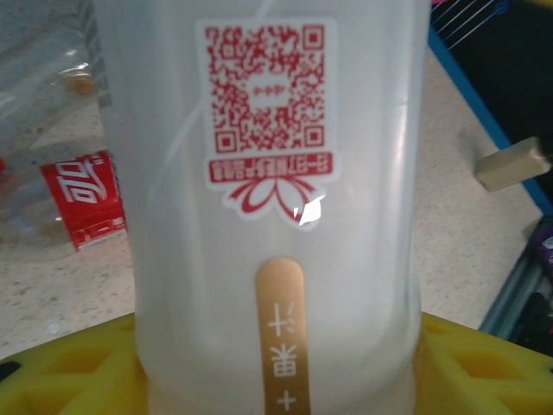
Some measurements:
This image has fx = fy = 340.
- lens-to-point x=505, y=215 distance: 52.0cm
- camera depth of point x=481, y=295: 43.7cm
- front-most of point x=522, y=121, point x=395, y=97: point x=395, y=97
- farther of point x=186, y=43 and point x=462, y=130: point x=462, y=130
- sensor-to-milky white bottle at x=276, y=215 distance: 4.5cm
